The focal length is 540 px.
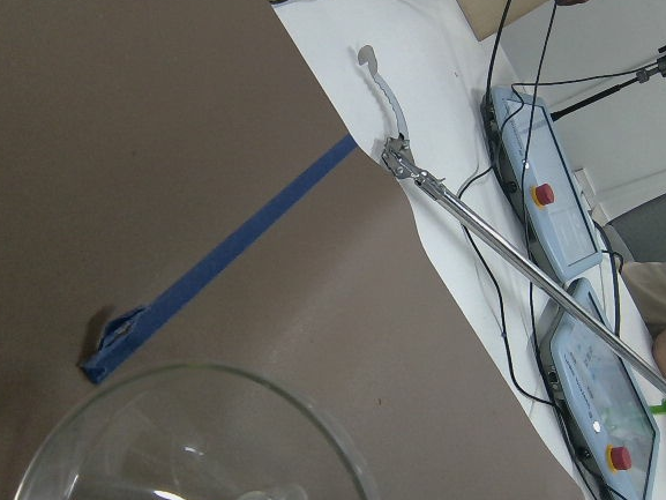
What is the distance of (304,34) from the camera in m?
0.528

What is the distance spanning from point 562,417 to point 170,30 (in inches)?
25.27

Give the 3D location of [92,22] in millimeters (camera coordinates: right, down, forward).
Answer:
(-106, -100, 238)

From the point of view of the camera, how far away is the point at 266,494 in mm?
233

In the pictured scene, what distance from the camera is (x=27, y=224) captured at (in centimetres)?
19.4

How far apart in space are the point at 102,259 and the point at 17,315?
3.7cm

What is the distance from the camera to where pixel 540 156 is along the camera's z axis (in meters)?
0.807

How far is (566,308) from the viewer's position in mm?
680

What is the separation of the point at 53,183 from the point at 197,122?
8.0 centimetres

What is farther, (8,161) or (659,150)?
(659,150)

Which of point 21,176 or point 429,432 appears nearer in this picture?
point 21,176

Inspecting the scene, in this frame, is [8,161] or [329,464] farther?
[329,464]

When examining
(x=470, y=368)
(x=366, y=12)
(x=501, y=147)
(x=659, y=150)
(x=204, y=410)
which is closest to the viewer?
(x=204, y=410)

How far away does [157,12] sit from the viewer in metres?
0.266

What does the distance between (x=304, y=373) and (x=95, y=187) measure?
0.129 metres

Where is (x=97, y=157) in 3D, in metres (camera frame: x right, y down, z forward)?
(-0.096, -0.038, 0.221)

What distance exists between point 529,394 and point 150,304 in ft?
1.793

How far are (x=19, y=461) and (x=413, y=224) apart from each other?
0.887ft

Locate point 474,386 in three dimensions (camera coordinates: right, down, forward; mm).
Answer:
(99, 95, 372)

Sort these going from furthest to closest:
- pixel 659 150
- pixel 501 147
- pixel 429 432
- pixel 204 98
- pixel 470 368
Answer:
pixel 659 150, pixel 501 147, pixel 470 368, pixel 429 432, pixel 204 98

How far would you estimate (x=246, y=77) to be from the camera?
29.8 centimetres

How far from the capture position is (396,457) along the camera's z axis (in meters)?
0.296

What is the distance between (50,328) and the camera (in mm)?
189
